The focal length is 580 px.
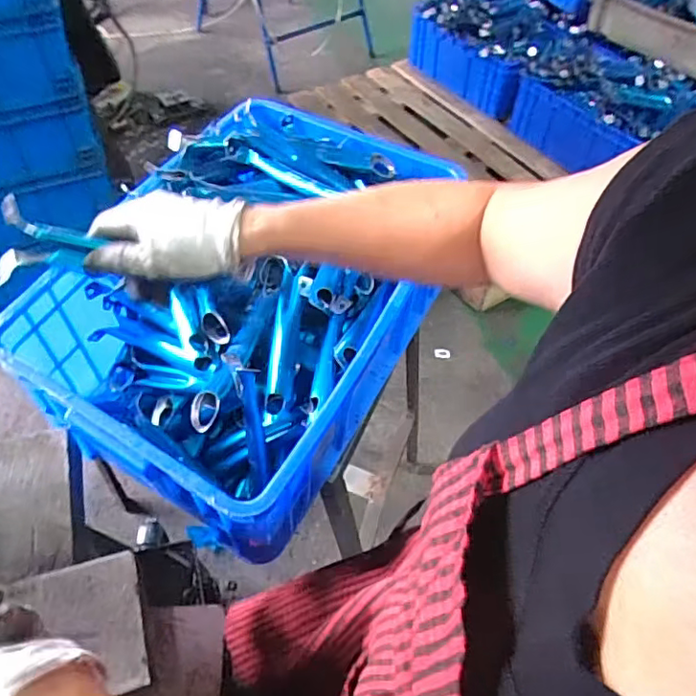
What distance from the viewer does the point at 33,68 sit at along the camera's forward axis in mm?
1091

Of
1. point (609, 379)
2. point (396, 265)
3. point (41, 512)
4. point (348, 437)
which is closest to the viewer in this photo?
point (609, 379)

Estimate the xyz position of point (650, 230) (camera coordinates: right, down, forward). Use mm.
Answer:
(111, -43, 216)

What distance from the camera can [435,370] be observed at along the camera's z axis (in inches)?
61.91

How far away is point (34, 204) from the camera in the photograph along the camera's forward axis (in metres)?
1.237

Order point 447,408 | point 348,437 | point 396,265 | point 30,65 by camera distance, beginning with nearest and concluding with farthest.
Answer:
point 396,265 < point 348,437 < point 30,65 < point 447,408

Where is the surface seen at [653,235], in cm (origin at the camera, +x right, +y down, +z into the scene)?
(11.2, -4.1, 21.5)

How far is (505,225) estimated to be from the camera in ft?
1.249

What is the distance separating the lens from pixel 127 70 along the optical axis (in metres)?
2.396

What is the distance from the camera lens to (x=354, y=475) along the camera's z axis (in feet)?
3.549

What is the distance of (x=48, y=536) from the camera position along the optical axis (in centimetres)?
51.3

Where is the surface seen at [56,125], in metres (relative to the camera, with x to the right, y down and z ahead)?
(-0.604, -0.461, 1.189)

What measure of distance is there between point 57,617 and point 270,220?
333 millimetres

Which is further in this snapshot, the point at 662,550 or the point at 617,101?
the point at 617,101

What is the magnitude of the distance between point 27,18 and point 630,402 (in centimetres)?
123.6

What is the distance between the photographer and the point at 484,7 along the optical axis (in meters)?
2.003

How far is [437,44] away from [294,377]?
5.832ft

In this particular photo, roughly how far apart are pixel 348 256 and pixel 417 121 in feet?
6.201

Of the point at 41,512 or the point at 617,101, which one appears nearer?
the point at 41,512

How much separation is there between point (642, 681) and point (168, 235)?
1.168ft

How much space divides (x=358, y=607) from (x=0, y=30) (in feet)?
3.750

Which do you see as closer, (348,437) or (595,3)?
(348,437)

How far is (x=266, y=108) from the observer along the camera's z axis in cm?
81.3
